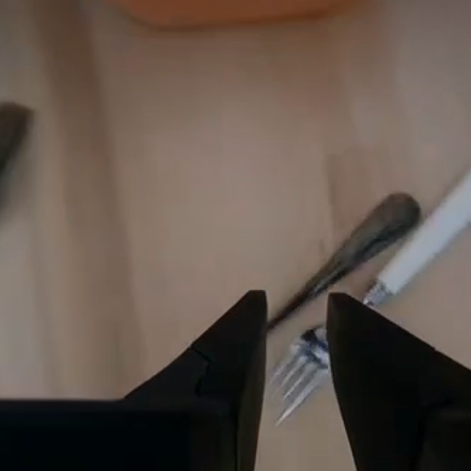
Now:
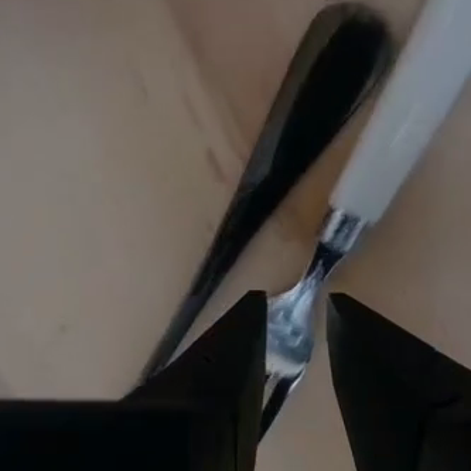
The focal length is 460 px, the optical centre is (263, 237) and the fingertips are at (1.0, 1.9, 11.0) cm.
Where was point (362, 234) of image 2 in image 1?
[386, 297]
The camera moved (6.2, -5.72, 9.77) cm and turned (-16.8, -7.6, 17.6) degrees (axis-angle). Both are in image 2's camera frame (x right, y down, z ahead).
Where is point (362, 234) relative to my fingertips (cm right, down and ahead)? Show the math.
Match in image 1: (386, 297)
Lens distortion: small
Corrected for the turn = (386, 297) rotated by (16.8, 7.6, -17.6) degrees = (448, 110)
Shift in y = 110 - 234 = -124 px
Pixels from centre = 110 - 237 = -127 px
Depth = (focal length * move down - pixels from centre * move ahead) / shift = (460 * (-5.72) - (-127) * 9.77) / (-124) = (-2631.2 - (-1240.79)) / (-124) = -1390.41 / (-124) = 11.2 cm
Right of the camera = (x - centre x) * depth / focal length = (362 - 263) * 11.2 / 460 = 2.4 cm
Down from the camera = (y - centre y) * depth / focal length = (234 - 237) * 11.2 / 460 = -0.1 cm
Offset = (right, down, depth) - fingertips = (2.4, -0.1, 11.2) - (1.0, 1.9, 11.0) = (1.4, -2.0, 0.2) cm
Is that point where the fingertips would close? maybe
